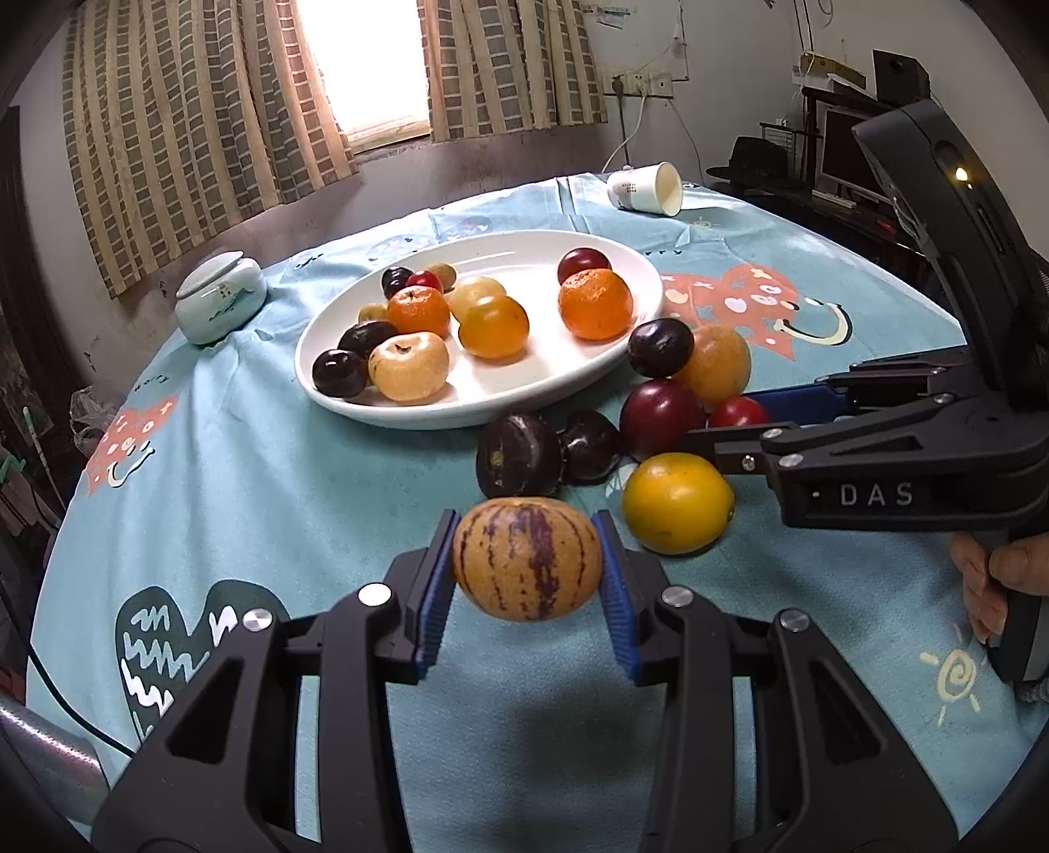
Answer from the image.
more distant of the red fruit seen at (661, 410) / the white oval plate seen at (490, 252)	The white oval plate
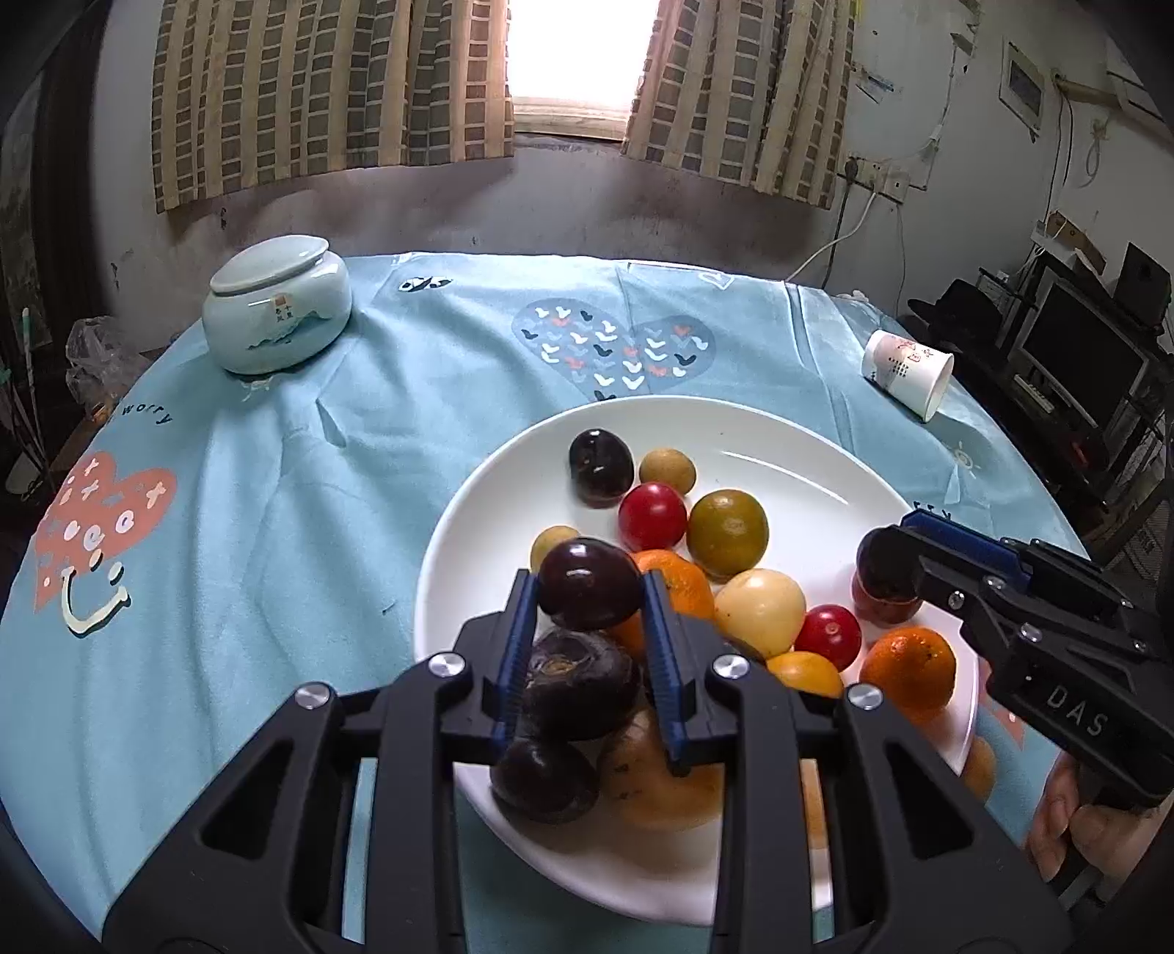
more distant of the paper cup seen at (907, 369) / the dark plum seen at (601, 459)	The paper cup
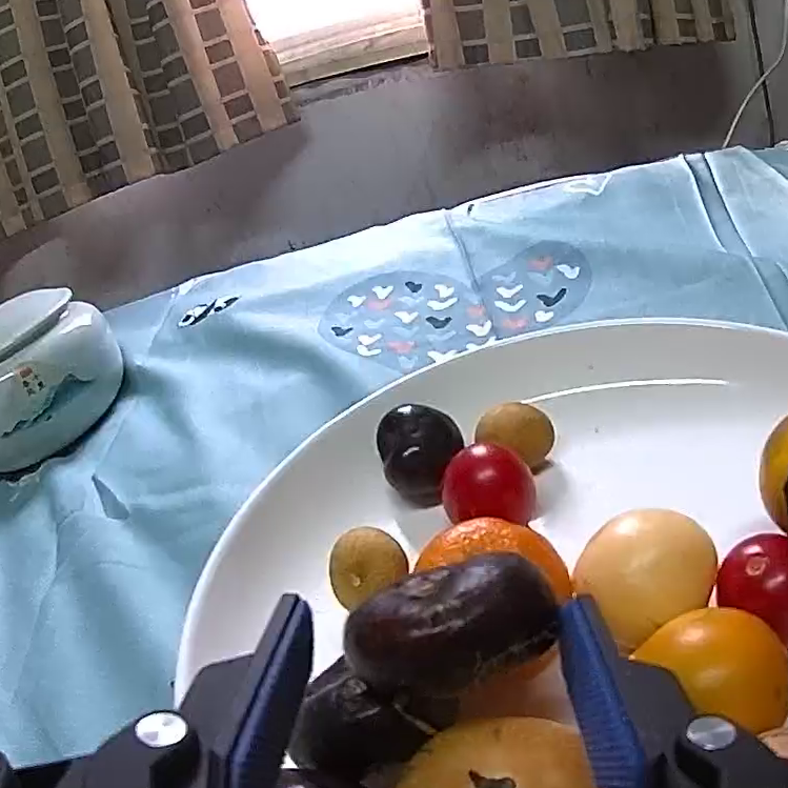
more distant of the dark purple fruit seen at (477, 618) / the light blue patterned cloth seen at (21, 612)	The light blue patterned cloth
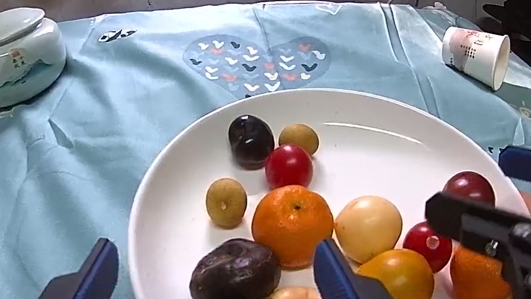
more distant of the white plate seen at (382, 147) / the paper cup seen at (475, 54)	The paper cup
